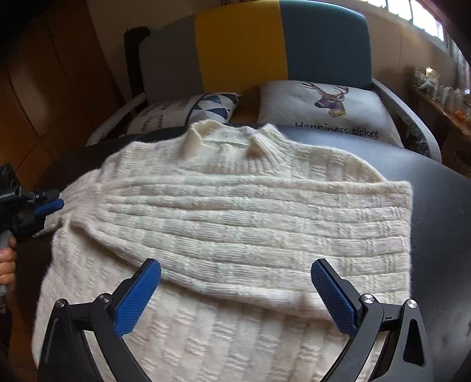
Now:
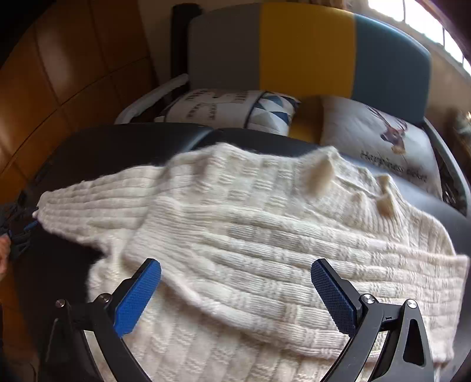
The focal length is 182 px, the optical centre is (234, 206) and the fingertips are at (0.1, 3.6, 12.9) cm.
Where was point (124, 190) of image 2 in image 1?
[79, 188]
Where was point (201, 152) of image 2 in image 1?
[120, 151]
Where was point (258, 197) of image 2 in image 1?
[146, 170]
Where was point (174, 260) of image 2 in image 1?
[90, 215]
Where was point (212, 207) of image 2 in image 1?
[116, 182]
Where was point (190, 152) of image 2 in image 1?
[115, 153]
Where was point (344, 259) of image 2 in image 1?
[187, 195]
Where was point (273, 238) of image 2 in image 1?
[140, 190]
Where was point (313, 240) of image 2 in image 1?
[164, 185]
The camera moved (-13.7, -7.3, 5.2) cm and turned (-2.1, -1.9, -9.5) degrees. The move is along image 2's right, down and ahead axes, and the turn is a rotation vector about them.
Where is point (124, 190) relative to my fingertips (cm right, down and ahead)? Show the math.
Match in image 1: (79, 188)
Lens distortion: too large to triangulate
Estimated depth ≈ 21.6 cm
Right of the camera ≈ -15.0 cm
Down from the camera ≈ -2.1 cm
From the fingertips = (right, down, depth) - fingertips = (-15.0, -2.1, 21.6) - (0.1, 3.6, 12.9) = (-15.1, -5.7, 8.7) cm
Between the fingers? no
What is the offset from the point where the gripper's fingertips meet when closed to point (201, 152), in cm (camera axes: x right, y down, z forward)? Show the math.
Match in image 1: (120, 151)
Lens distortion: too large to triangulate
Estimated depth ≈ 22.2 cm
Right of the camera ≈ -4.2 cm
Down from the camera ≈ -6.8 cm
From the fingertips = (right, down, depth) - fingertips = (-4.2, -6.8, 22.2) - (0.1, 3.6, 12.9) = (-4.3, -10.4, 9.3) cm
Between the fingers? no
